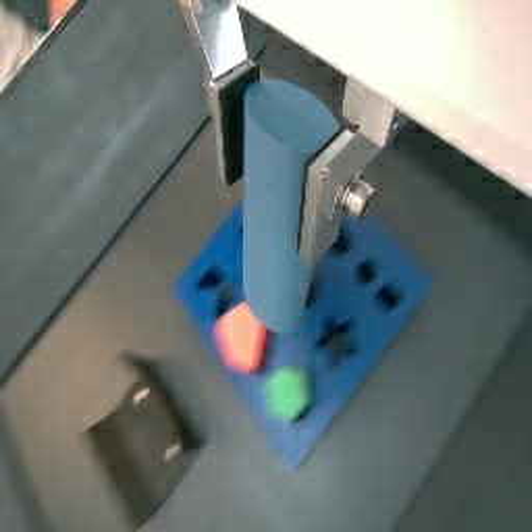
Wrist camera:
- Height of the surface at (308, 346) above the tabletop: 4.8 cm
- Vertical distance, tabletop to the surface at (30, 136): 11.4 cm
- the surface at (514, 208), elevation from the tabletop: 3.4 cm
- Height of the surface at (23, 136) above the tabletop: 11.8 cm
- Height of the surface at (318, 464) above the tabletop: 0.0 cm
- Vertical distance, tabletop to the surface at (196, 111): 1.6 cm
